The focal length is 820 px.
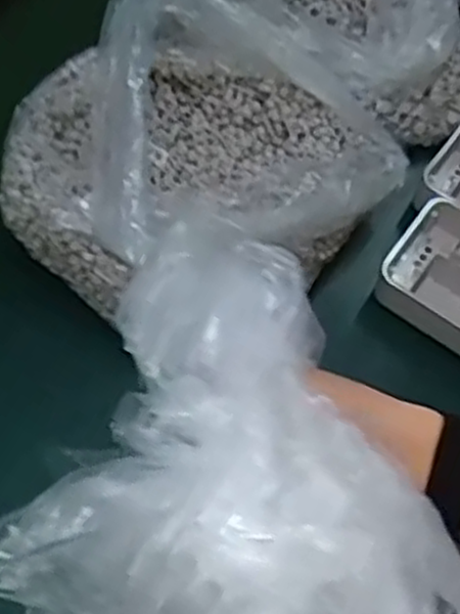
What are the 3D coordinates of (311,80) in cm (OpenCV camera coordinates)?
(6.4, -18.0, 64.7)

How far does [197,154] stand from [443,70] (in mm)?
233

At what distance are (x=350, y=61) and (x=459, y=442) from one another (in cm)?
37.4

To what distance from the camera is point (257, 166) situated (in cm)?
64.4

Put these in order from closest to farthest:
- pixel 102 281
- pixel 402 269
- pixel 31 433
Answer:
pixel 102 281 → pixel 402 269 → pixel 31 433

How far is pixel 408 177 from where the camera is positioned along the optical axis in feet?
2.25

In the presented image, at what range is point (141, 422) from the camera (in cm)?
35.8

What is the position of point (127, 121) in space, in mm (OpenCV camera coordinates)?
(-69, -124, 542)

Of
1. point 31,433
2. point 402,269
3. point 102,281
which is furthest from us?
point 31,433

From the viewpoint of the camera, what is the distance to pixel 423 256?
0.67 metres

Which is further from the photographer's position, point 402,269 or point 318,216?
point 402,269

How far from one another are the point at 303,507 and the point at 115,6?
0.44 m

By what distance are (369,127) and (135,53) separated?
0.706ft

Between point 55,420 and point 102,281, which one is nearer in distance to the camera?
point 102,281

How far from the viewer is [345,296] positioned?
0.76 meters

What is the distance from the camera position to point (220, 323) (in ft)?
1.23

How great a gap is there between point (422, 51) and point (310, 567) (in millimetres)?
529

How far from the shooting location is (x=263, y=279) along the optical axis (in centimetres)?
38.8

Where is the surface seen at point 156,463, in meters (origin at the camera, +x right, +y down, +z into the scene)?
(-0.032, 0.068, 0.355)

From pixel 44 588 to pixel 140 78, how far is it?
33.9 cm

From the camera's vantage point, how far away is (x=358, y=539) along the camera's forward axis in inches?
10.92

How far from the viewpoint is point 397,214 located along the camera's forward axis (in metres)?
0.72
